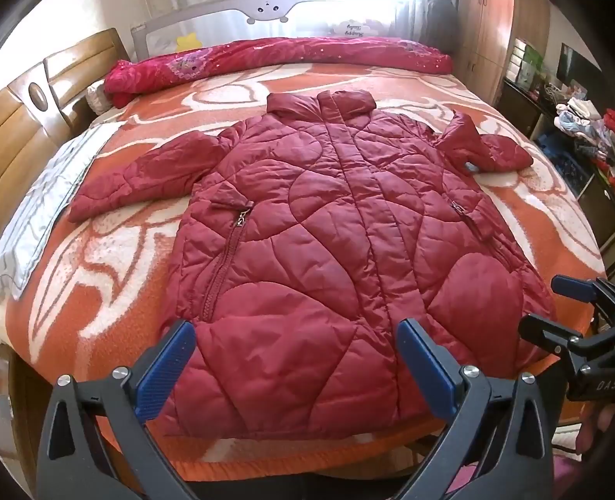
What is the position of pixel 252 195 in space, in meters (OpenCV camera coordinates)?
(-0.075, -0.075, 0.317)

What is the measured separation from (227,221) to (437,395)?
0.28 meters

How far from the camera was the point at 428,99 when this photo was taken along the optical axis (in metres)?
0.62

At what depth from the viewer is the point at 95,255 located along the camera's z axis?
306 mm

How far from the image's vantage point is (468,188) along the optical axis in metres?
0.33

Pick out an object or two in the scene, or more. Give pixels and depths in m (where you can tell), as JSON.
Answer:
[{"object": "wooden headboard", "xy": [32, 114]}, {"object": "rolled red quilt", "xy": [276, 60], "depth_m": 0.804}, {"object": "dark red quilted jacket", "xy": [307, 231], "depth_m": 0.278}, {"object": "grey cloth", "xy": [44, 215]}]

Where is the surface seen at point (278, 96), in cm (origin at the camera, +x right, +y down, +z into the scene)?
(-6.4, -36.7, 48.4)

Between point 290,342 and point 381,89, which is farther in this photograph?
point 381,89

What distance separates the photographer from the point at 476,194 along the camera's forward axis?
0.32 metres

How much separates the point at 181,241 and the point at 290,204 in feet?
0.48

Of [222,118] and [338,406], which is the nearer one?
[338,406]

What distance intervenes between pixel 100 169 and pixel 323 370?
0.75 m

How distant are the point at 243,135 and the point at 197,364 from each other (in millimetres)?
402

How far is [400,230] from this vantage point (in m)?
0.27

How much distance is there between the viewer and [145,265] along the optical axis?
29.5 centimetres

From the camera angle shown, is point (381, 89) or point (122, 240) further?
point (381, 89)

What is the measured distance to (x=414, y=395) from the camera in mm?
186

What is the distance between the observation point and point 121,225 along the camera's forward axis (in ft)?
1.14
